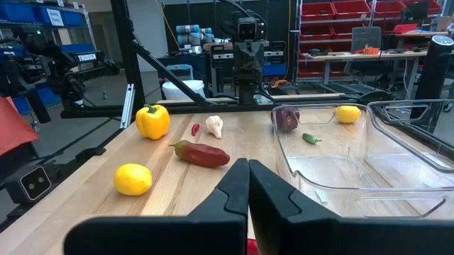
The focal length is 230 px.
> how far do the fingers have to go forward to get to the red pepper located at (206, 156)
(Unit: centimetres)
30.1 centimetres
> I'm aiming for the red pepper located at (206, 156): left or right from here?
left
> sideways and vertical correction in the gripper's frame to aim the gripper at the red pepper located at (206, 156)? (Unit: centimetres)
left by 5.4 centimetres; down by 14.9 centimetres
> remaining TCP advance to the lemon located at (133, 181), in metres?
0.208 metres
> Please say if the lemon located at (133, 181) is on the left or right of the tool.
left
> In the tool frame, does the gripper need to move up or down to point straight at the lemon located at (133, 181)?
down
